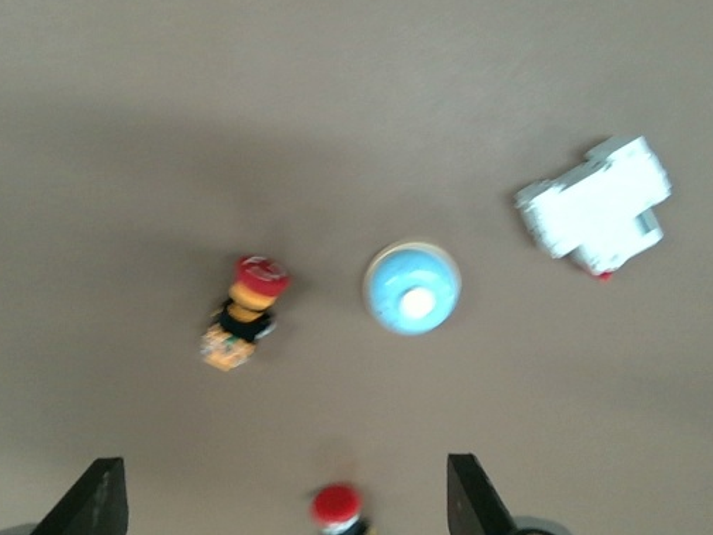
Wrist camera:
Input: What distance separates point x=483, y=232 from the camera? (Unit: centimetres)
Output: 38.6
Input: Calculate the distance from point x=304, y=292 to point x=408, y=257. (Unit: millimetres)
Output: 83
